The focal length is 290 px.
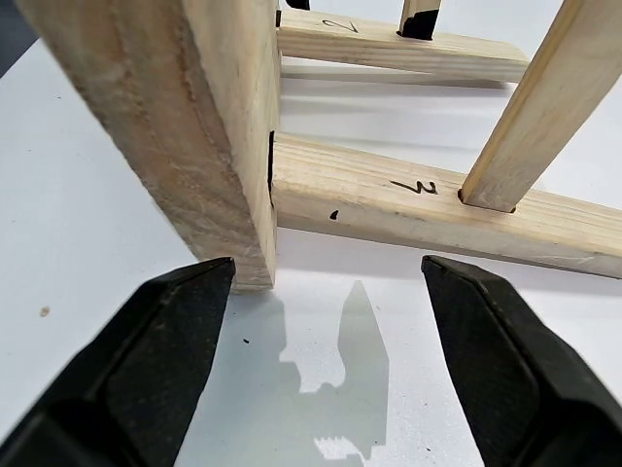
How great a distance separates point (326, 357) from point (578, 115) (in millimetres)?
123

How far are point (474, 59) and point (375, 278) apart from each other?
0.193 m

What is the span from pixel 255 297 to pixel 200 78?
3.83 inches

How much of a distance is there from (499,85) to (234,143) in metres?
0.283

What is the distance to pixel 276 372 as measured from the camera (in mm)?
114

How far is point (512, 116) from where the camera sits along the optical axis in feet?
0.324

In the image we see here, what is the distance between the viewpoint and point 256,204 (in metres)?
0.086

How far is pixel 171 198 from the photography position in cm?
7.4

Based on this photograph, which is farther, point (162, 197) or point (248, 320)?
point (248, 320)

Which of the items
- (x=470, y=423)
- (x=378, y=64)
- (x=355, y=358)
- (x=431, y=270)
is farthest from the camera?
(x=378, y=64)

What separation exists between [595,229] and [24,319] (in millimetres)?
249

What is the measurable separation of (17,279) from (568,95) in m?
0.215

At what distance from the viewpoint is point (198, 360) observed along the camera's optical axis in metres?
0.075

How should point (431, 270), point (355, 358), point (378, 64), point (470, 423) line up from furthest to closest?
point (378, 64), point (355, 358), point (431, 270), point (470, 423)

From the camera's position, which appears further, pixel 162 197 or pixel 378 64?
pixel 378 64

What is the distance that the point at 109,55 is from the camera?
0.045 m

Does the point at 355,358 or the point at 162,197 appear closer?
the point at 162,197

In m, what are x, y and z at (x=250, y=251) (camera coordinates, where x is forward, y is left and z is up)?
(0.099, 0.025, -0.001)

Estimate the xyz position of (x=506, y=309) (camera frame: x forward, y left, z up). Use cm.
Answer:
(6.1, -3.8, -1.3)

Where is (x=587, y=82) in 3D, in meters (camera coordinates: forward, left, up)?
(0.088, -0.080, 0.050)

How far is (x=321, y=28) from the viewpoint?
0.655 ft

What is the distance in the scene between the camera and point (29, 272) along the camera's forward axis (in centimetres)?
12.5

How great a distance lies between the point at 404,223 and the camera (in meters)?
0.130
